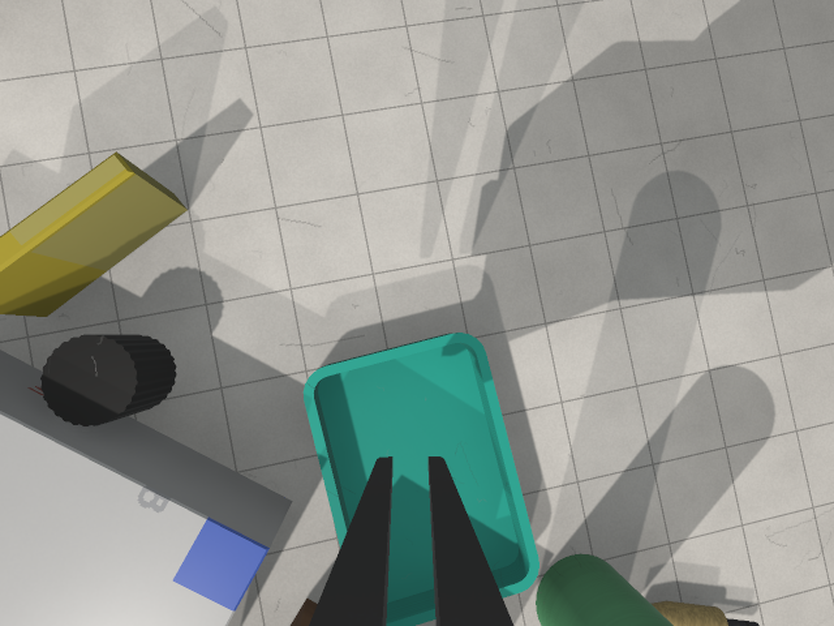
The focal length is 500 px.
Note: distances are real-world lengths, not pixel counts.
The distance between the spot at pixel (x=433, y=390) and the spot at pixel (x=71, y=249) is 109 millimeters.
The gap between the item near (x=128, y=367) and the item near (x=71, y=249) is 18 millimeters.
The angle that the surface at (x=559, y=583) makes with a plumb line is 0 deg.
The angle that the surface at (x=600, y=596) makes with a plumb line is 0 deg.
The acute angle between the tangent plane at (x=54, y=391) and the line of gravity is 90 deg.
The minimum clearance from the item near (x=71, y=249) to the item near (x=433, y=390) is 65 millimeters.
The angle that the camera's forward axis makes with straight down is 6 deg.
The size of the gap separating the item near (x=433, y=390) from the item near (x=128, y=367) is 41 millimeters.
